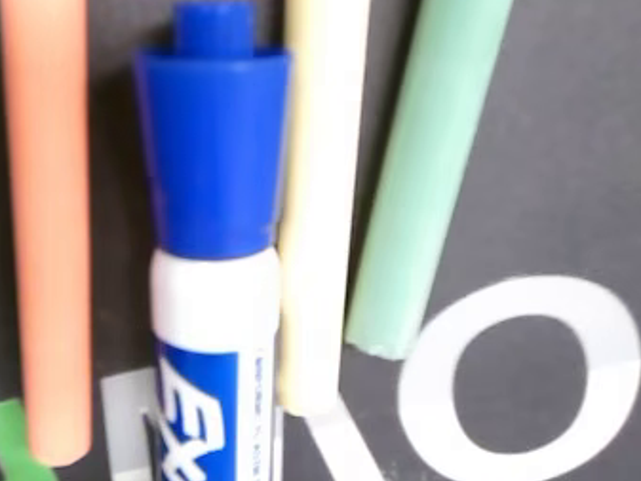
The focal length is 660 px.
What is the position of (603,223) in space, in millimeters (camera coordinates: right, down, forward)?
(40, -2, 102)

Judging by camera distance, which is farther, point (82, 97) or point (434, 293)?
point (434, 293)

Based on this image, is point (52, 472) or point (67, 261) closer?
point (67, 261)

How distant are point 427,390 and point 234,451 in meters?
0.04

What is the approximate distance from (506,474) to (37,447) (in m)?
0.08

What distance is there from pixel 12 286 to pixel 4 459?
0.03 m

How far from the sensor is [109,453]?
10.4cm

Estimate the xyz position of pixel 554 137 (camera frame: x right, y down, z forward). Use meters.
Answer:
(0.031, -0.014, 0.096)

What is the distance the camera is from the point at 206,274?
7.7 centimetres

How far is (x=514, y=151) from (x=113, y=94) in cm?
5.4

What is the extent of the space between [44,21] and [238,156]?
2.6 cm

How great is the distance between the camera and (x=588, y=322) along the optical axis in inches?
4.27

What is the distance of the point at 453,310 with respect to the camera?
10.4 centimetres

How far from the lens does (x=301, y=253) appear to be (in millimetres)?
88

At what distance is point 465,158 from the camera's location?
87 mm

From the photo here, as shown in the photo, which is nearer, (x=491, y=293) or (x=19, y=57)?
(x=19, y=57)

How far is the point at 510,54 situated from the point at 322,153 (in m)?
0.03

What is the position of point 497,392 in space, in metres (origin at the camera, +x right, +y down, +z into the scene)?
(0.028, 0.025, 0.111)

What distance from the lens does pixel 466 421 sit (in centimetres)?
11.2

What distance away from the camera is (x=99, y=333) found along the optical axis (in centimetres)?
9.6

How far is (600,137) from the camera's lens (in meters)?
0.10
